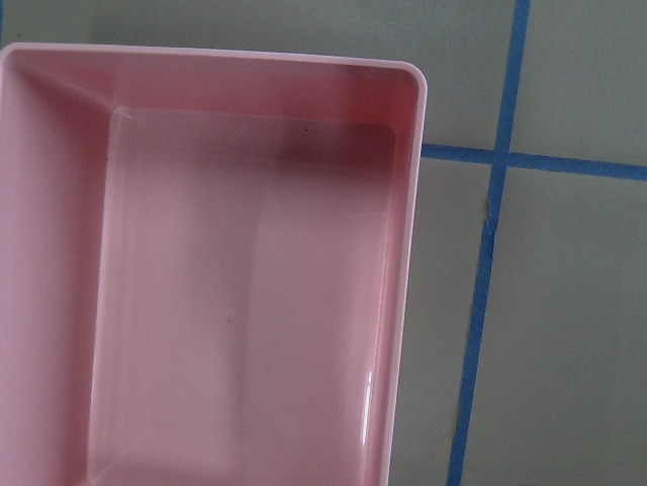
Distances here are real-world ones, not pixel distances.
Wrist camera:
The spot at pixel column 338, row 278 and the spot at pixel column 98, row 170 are twenty centimetres apart.
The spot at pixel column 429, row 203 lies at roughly thirty-four centimetres from the camera.
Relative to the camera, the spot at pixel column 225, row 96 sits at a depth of thirty-two centimetres.
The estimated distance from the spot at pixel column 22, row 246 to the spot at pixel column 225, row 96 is sixteen centimetres.
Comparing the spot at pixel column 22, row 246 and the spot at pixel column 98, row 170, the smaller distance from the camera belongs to the spot at pixel column 22, row 246.
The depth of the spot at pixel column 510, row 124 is thirty-four centimetres.
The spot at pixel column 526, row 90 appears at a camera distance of thirty-three centimetres.
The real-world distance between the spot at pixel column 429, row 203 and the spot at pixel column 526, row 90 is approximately ten centimetres.
